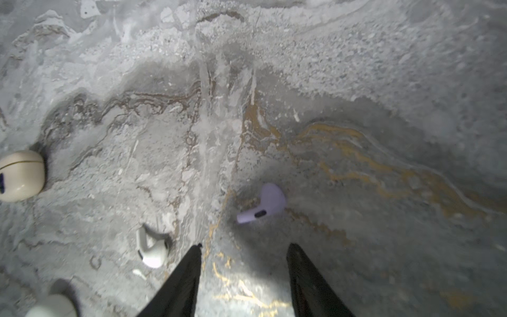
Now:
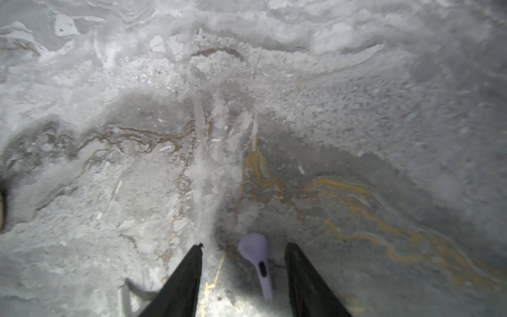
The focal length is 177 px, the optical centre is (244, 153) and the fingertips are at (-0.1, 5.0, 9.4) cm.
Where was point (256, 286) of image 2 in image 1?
[254, 225]
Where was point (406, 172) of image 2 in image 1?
[399, 112]
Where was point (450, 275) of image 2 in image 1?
[439, 208]
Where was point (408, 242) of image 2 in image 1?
[398, 178]
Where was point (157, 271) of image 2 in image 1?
[169, 216]
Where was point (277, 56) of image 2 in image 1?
[275, 13]
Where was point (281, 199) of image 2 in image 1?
[277, 146]
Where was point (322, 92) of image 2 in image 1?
[317, 43]
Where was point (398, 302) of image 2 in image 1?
[387, 235]
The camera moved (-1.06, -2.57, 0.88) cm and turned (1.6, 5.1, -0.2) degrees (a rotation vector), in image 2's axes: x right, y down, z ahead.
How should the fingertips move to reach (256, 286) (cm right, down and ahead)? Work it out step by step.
In image 1: (254, 225)
Lens distortion: small
Corrected for the turn = (254, 225) rotated by (-1.6, -5.1, 0.2) degrees = (238, 231)
Parallax in y = 231 - 286 = -55 px
Pixels from centre = 231 - 153 = 78 px
Depth = (focal length * move down - pixels from centre * move ahead) / parallax = (177 * (-2.57) - 78 * 0.88) / (-55) = (-454.89 - 68.64) / (-55) = -523.53 / (-55) = 9.5 cm
Right of the camera ≈ 0.7 cm
Down from the camera ≈ 6.7 cm
From the fingertips = (right, down, depth) - fingertips = (0.7, 6.7, 9.5) - (-0.1, 5.0, 9.4) = (0.8, 1.7, 0.1) cm
Is that point where the fingertips would close? maybe
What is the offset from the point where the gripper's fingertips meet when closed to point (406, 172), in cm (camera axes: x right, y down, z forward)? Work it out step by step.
In image 1: (399, 112)
Lens distortion: small
Corrected for the turn = (399, 112) rotated by (-1.6, -5.1, 0.2) degrees = (372, 120)
Parallax in y = 120 - 172 = -52 px
Pixels from centre = 120 - 153 = -33 px
Depth = (focal length * move down - pixels from centre * move ahead) / parallax = (177 * (-2.57) - (-33) * 0.88) / (-52) = (-454.89 - (-29.04)) / (-52) = -425.85 / (-52) = 8.2 cm
Right of the camera = (x - centre x) * depth / focal length = (406 - 244) * 8.2 / 177 = 7.5 cm
Down from the camera = (y - centre y) * depth / focal length = (172 - 153) * 8.2 / 177 = 0.9 cm
From the fingertips = (right, down, depth) - fingertips = (7.5, 0.9, 8.2) - (-0.1, 5.0, 9.4) = (7.6, -4.1, -1.2) cm
Is that point where the fingertips would close? no
